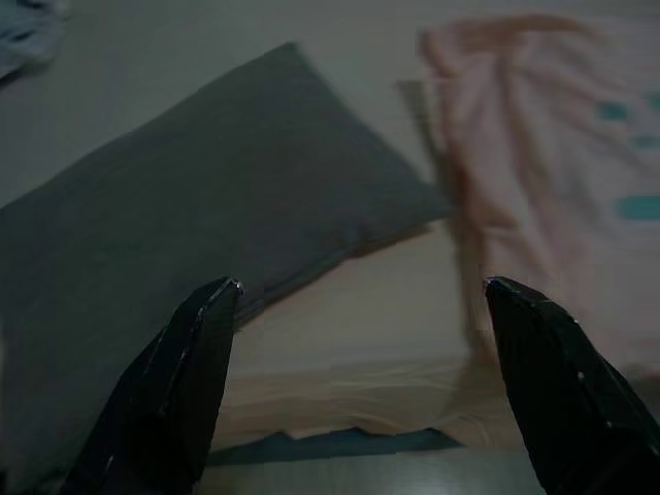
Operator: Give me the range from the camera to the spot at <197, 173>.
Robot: About 0.37 m.
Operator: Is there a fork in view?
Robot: No, there is no fork in view.
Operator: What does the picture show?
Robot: A dim view past two dark gripper fingers of a grey pillow-like item and a pink cloth item with teal marks on a pale surface.
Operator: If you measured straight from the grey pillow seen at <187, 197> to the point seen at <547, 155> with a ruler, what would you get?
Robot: About 0.32 m.
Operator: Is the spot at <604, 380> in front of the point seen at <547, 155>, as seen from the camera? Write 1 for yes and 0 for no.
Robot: 1
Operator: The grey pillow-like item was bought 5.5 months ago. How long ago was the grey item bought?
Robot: 5.5 months ago
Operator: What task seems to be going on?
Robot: Handling soft fabric items
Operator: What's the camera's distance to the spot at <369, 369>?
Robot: About 0.38 m.
